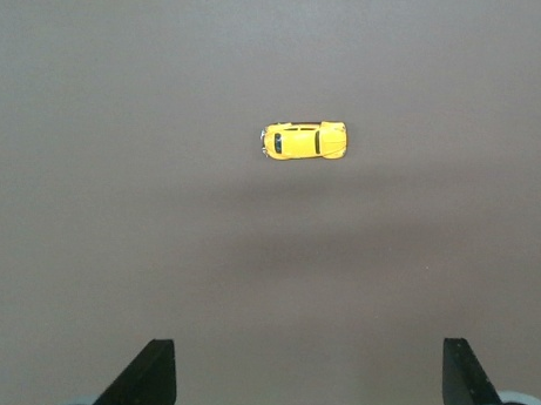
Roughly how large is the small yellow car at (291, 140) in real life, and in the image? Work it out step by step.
Actual span ~ 10.9 cm
Edges: (261, 140), (346, 140)
Span in pixels = 346 - 261 = 85 px
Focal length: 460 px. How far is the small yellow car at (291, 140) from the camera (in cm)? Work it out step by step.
Distance from the camera = focal length * actual span / span in pixels = 460 * 10.9 / 85 = 59.0 cm
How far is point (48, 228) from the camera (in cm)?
61.8
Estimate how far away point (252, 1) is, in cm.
55.7
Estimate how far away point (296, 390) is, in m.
0.69
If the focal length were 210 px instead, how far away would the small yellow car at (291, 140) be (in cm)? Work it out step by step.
Distance from the camera = focal length * actual span / span in pixels = 210 * 10.9 / 85 = 26.9 cm
